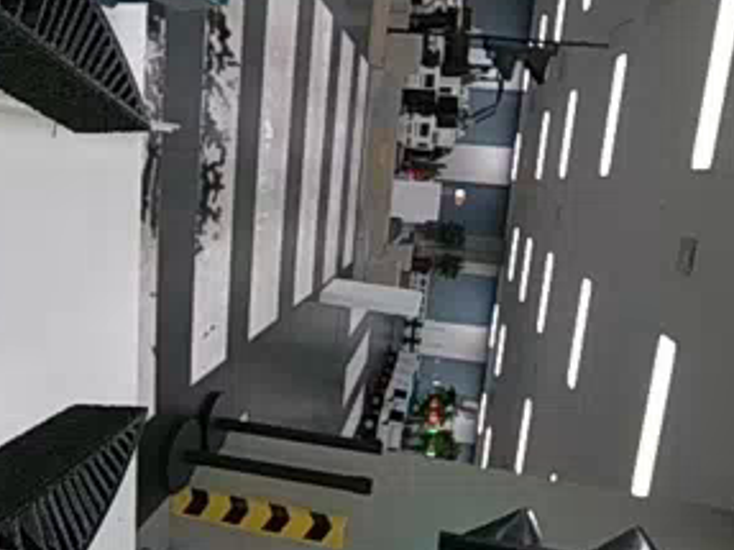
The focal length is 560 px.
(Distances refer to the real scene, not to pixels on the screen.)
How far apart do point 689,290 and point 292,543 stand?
2.956 meters

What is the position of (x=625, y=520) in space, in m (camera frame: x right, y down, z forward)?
(1.229, 1.175, 2.699)

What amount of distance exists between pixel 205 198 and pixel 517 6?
39.999 ft

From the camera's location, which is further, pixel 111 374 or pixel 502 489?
pixel 502 489

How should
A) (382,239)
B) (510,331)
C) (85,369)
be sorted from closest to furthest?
(85,369)
(382,239)
(510,331)

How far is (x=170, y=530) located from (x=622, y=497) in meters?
2.238

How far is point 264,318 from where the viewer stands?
3.510 meters

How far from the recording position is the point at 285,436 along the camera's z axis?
2.796 m

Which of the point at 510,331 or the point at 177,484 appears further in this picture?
the point at 510,331

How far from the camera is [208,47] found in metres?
2.319

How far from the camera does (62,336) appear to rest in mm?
511

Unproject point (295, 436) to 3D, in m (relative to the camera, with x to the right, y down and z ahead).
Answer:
(-0.364, 0.813, 2.789)

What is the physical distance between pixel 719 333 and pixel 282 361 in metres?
2.793

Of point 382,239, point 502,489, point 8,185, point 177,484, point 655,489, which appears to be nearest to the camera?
point 8,185

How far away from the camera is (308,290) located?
460.7 cm

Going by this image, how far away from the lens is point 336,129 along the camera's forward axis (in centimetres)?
491.0

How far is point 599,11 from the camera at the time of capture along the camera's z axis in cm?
704.0

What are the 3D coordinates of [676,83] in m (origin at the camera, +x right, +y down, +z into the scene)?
(2.403, -1.496, 4.377)

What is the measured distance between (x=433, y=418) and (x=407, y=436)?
2.080 feet

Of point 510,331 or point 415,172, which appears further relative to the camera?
point 510,331

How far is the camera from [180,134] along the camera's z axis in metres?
2.178

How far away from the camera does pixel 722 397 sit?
3151mm

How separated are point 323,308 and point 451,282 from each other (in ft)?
28.760
